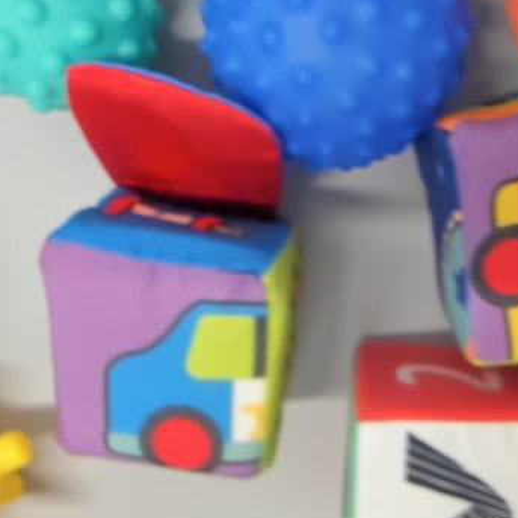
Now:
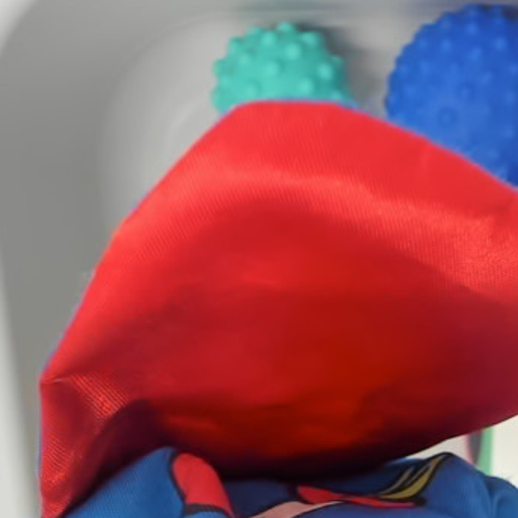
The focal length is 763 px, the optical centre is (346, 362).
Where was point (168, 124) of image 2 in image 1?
out of view
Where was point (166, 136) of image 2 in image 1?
out of view
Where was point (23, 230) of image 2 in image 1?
out of view
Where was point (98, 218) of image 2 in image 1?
out of view
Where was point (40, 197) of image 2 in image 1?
out of view
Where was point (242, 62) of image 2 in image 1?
out of view
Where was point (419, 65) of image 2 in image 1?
out of view
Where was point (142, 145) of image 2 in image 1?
out of view
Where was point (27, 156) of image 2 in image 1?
out of view
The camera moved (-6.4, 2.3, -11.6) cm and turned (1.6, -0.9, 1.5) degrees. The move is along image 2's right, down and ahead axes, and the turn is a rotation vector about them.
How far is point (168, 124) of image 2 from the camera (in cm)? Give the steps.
Match in image 1: out of view, so can't triangulate
Depth by eye ≈ 41.2 cm
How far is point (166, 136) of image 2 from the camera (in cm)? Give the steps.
Match in image 1: out of view, so can't triangulate
Depth by eye ≈ 41.4 cm
